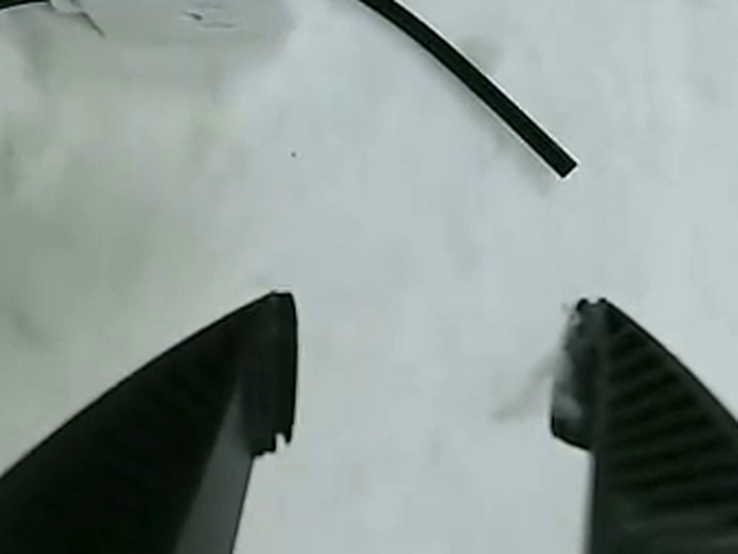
From the viewpoint of this photo, point (500, 244) is 23 cm away.
The depth of point (485, 171) is 23 cm.
Point (704, 200) sits 23 cm from the camera.
The distance from point (485, 355) to point (323, 301) is 4 cm.
